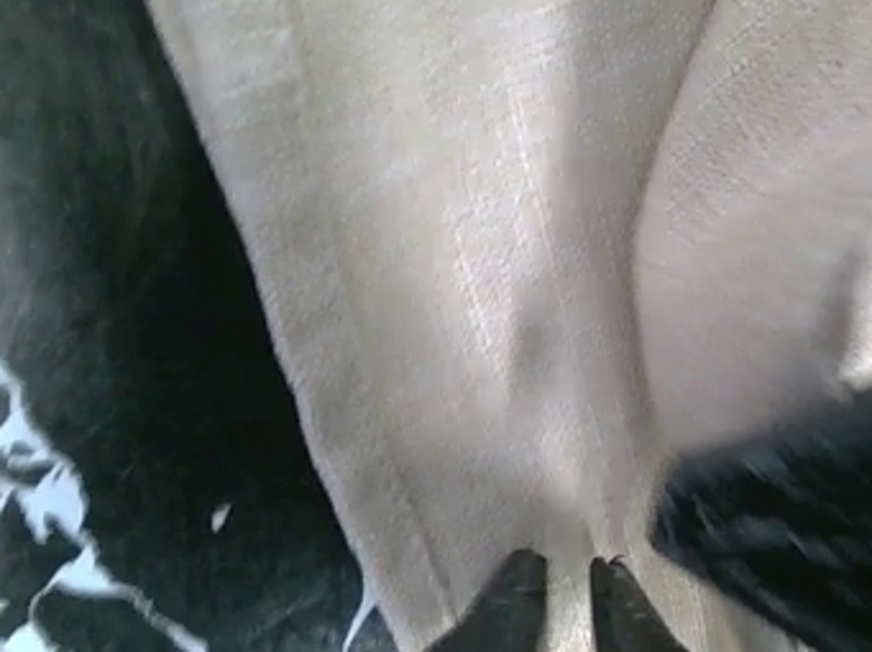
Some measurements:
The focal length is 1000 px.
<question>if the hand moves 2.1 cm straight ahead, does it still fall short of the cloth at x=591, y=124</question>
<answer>yes</answer>
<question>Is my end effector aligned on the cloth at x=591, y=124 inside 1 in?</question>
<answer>no</answer>
